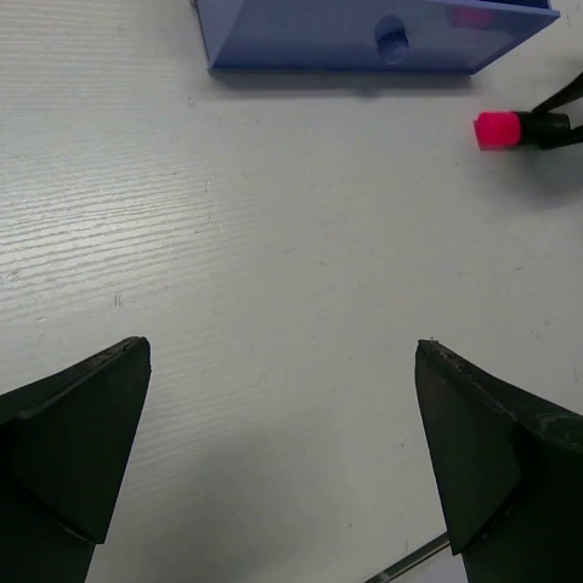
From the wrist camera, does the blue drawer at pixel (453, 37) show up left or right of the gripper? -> Right
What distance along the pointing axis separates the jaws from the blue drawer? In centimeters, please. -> 24.9 cm
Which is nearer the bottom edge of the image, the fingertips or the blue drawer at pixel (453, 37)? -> The fingertips
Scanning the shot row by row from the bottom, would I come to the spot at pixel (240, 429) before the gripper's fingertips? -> Yes
